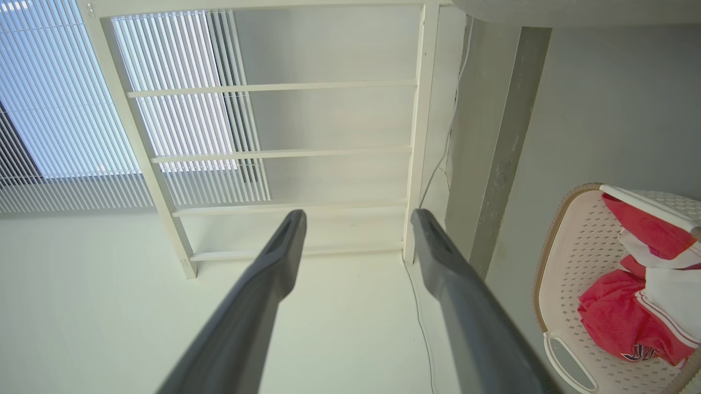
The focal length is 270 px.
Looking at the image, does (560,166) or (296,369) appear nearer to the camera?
(560,166)

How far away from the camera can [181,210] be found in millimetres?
969

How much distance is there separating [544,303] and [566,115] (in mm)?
387

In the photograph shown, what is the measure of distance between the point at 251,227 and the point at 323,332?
503mm

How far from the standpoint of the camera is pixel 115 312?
1.02 m

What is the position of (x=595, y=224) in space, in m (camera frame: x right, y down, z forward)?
(0.376, 0.043, 0.402)

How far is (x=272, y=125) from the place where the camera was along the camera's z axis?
3.367 feet

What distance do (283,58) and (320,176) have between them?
1.494ft

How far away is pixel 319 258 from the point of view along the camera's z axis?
105.6 cm

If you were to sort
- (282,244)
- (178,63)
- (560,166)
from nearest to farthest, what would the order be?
(282,244), (560,166), (178,63)

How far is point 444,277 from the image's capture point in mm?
80

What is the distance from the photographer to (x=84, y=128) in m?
1.01

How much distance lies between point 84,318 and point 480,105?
5.361 feet

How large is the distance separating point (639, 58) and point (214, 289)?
132.4 cm

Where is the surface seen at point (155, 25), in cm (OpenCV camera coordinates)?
(-56.3, -49.3, 74.3)

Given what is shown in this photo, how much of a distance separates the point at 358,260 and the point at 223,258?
53.9cm

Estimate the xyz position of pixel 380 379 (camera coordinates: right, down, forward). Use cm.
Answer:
(10.6, 65.0, 94.3)

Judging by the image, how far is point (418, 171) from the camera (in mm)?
871

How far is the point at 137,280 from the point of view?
3.490 feet

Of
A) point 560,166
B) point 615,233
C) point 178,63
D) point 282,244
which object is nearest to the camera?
point 282,244

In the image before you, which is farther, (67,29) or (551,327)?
(67,29)

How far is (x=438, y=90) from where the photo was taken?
3.123ft
